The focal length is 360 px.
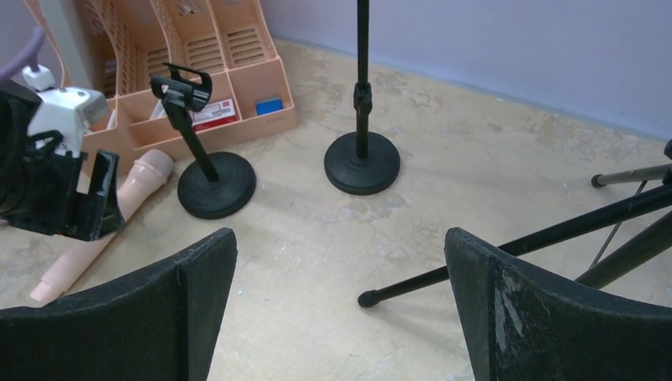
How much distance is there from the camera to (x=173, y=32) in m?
0.66

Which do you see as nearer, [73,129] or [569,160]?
[73,129]

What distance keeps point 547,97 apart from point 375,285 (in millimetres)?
443

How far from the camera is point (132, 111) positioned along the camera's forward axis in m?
0.53

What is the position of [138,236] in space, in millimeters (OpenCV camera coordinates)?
(-270, 63, 487)

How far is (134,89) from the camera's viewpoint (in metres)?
0.61

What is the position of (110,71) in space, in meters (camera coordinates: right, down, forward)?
(-0.386, -0.203, 0.616)

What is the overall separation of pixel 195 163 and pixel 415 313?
14.61 inches

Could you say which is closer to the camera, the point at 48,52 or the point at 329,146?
the point at 329,146

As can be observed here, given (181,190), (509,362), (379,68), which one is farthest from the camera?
(379,68)

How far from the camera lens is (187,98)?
361 millimetres

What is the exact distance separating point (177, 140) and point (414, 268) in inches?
15.11

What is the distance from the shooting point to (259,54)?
699 mm

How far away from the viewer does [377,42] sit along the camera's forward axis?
0.67 metres

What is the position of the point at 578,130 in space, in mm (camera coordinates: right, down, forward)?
(382, -94, 550)

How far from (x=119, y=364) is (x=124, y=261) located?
0.46 m

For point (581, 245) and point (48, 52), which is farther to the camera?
point (48, 52)

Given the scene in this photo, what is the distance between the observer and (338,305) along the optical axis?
1.375 ft

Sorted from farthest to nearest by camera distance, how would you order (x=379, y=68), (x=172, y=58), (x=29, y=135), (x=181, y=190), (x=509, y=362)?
(x=379, y=68) > (x=172, y=58) > (x=181, y=190) > (x=29, y=135) > (x=509, y=362)

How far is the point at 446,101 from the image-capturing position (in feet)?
1.98

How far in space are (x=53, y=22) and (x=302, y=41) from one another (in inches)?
16.98

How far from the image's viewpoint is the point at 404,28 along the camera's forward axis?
2.063 feet

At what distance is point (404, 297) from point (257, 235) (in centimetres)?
20.7
